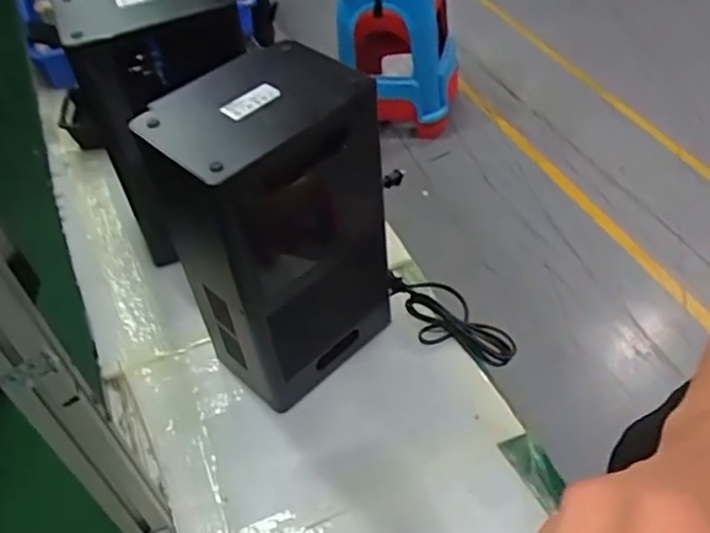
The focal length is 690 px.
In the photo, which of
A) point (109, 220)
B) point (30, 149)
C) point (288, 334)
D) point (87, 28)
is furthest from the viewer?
point (30, 149)

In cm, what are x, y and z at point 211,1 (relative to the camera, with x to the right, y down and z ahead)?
(-16.0, -29.6, 77.7)

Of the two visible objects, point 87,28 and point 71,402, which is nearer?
point 71,402

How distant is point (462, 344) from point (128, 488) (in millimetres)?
428

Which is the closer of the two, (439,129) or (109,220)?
(109,220)

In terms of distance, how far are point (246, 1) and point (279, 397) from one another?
91.2 cm

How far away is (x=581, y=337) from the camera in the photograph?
70.26 inches

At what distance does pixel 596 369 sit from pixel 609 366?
3.6 cm

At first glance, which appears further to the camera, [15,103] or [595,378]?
[595,378]

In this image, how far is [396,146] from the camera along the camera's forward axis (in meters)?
2.271

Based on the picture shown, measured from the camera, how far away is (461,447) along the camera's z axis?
0.770 metres

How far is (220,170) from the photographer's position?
1.868 feet

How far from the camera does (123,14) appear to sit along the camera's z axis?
800 millimetres

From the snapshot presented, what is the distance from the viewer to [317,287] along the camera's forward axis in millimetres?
754

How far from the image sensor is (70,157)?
117.6cm

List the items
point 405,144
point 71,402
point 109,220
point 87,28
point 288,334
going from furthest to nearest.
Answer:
1. point 405,144
2. point 109,220
3. point 87,28
4. point 288,334
5. point 71,402

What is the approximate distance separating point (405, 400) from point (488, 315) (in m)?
1.202

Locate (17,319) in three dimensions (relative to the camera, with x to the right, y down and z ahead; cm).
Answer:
(-22.5, 3.6, 46.4)

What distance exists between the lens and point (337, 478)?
2.467 feet

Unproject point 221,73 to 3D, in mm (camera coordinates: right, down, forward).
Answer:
(-128, -186, 669)

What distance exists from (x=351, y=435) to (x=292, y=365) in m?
0.106

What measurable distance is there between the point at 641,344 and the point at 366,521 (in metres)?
1.263

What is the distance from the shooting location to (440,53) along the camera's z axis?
2.279 meters
